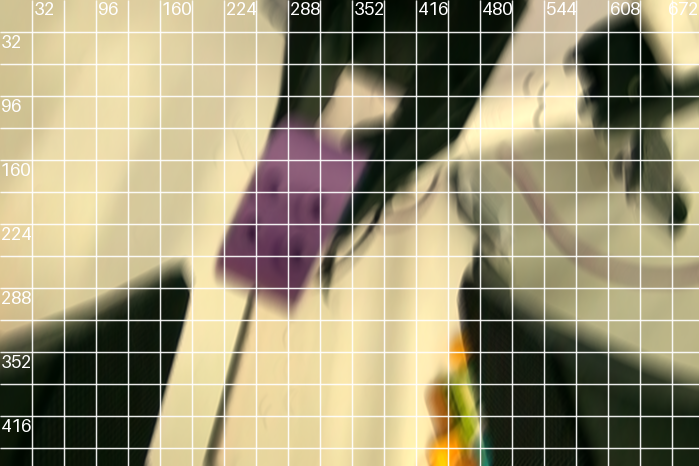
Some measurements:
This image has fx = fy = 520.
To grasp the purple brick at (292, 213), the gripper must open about 31 millimetres.
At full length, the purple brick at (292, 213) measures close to 57 millimetres.
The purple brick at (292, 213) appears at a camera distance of 165 millimetres.
